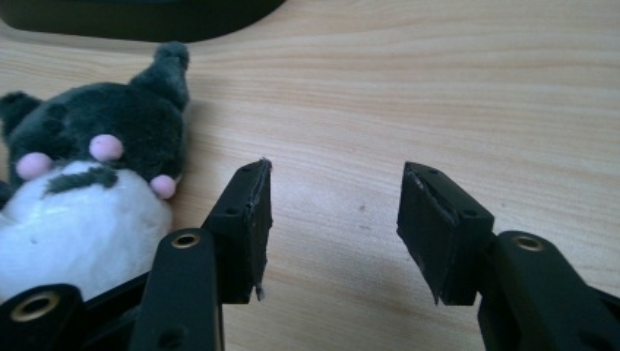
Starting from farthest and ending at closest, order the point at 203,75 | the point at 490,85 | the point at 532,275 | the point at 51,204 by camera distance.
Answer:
the point at 203,75, the point at 490,85, the point at 51,204, the point at 532,275

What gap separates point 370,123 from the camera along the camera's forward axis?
16.1cm

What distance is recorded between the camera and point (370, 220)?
13.3 centimetres

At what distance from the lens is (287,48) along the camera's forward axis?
0.667ft

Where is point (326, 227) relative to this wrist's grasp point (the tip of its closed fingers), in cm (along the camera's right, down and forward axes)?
(-0.2, 1.5, 2.2)

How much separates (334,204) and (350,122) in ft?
0.156

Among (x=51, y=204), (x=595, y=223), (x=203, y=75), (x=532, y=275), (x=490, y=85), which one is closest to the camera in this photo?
(x=532, y=275)

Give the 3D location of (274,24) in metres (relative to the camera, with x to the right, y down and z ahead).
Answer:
(-0.025, -0.105, 0.221)

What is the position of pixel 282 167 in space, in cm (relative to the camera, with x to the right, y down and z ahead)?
(-1.3, -0.4, 15.4)

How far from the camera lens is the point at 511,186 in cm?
13.3

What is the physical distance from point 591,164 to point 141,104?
191mm

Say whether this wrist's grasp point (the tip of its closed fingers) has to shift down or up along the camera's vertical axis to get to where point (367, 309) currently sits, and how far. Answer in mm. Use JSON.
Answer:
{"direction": "down", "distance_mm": 42}

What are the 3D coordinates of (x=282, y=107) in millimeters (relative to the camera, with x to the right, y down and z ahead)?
(-15, -37, 176)

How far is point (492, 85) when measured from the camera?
16.4cm

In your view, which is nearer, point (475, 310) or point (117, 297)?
point (117, 297)

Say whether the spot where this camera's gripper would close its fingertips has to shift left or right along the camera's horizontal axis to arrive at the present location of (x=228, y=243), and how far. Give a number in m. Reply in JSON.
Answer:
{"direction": "left", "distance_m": 0.027}

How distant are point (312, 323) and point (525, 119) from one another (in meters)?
0.134

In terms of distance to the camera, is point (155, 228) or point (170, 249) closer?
point (170, 249)

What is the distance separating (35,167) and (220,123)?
85 millimetres

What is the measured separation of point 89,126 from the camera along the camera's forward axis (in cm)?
12.0

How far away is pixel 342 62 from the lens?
189 mm

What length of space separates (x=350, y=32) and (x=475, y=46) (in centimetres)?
7.5

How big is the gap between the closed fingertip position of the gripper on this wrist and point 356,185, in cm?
3.3

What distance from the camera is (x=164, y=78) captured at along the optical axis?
5.95 inches

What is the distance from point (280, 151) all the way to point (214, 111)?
0.169 feet

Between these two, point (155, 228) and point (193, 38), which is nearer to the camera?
point (155, 228)

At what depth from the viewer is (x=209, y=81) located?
197mm
